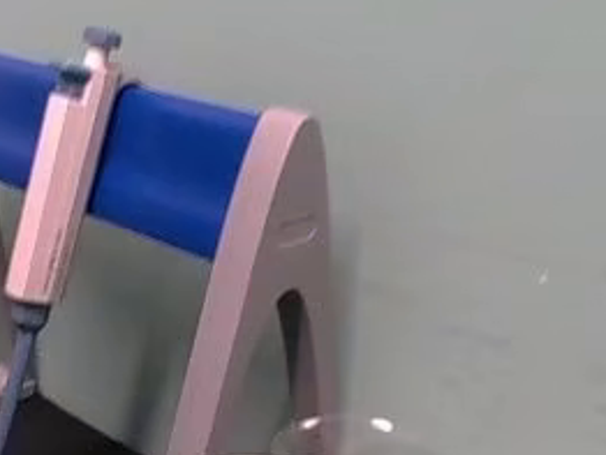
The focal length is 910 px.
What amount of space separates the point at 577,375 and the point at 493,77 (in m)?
0.143

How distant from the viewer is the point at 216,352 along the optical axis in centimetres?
39.8

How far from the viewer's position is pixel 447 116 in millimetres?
451

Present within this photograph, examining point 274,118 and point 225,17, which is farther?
point 225,17

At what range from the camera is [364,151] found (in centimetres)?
48.2

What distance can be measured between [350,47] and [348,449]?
0.678ft

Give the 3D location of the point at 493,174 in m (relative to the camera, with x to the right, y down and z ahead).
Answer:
(0.088, -0.024, 0.441)

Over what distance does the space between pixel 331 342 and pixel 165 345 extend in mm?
170

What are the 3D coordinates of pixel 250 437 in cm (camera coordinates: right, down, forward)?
(-3.3, 13.3, 56.8)

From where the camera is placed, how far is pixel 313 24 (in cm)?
48.9

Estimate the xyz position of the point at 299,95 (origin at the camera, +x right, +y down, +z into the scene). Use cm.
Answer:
(-0.3, -7.1, 50.1)

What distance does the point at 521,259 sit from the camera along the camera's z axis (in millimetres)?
439

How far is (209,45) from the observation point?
0.533m

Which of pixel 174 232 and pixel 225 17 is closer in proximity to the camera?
pixel 174 232

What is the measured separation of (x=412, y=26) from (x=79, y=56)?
252 mm

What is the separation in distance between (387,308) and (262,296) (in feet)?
0.349

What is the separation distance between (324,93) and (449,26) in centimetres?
7.8

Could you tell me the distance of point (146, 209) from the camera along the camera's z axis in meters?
0.435

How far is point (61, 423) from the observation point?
651 mm

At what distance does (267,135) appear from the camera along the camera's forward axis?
39.6 centimetres
